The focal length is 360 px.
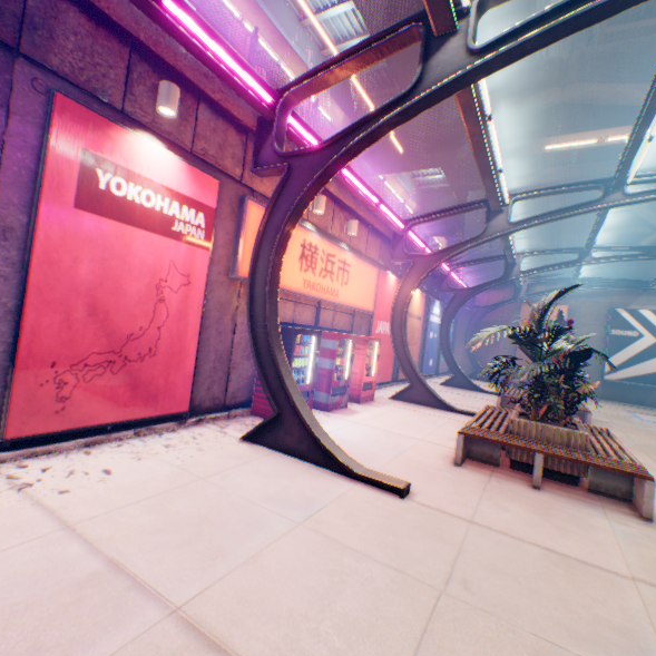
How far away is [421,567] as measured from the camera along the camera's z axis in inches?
131

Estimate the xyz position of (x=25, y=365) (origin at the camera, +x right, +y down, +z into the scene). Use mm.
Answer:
(-3712, 457, 4402)

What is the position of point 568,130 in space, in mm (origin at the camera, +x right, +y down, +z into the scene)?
(11127, -9133, 16213)

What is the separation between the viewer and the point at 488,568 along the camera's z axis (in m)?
3.45

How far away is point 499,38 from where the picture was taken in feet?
14.7

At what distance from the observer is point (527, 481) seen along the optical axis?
19.4ft

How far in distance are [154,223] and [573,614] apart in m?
6.75

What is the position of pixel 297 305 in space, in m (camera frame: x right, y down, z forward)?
(-0.78, -0.60, 9.34)

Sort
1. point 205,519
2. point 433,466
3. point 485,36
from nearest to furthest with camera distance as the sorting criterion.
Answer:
1. point 205,519
2. point 433,466
3. point 485,36

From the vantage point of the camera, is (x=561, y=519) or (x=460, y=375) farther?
(x=460, y=375)

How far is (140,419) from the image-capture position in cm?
578

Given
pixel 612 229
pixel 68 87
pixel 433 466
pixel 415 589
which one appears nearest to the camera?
pixel 415 589

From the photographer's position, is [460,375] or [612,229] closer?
[460,375]

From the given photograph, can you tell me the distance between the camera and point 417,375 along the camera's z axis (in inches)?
470

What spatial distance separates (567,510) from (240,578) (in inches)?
179

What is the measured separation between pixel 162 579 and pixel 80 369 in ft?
10.9

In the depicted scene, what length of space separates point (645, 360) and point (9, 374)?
89.6ft

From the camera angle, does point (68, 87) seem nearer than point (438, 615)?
No

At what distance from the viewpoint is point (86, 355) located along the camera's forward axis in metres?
4.98

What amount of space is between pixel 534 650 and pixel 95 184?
21.9 ft

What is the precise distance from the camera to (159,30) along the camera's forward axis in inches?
207

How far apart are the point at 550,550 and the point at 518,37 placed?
612cm

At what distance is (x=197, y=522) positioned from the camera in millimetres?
3607
